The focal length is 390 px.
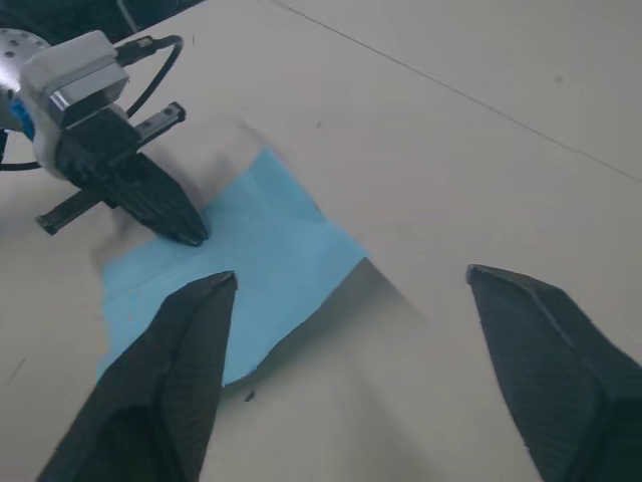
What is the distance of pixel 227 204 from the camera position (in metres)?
0.269

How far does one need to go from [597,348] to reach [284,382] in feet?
0.475

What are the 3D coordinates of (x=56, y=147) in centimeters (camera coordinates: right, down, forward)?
(-15.3, -5.2, 22.4)

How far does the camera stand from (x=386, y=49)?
360mm

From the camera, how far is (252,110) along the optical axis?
13.67 inches

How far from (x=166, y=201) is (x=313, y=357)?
0.135m

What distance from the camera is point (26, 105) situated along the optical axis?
0.694 ft

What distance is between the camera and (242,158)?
0.308 m

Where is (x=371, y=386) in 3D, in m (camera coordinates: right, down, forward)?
(0.022, 0.065, 0.173)

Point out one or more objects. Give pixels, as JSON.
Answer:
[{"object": "sheet", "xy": [252, 272]}]

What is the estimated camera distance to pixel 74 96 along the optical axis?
0.201m

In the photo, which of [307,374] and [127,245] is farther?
[127,245]

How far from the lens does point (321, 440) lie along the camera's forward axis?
0.164m

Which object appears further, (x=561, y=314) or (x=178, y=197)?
(x=178, y=197)

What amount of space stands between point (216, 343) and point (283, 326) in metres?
0.119

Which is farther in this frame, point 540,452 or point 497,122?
point 497,122

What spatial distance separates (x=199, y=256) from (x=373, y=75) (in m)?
0.216

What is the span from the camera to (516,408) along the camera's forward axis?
0.254ft
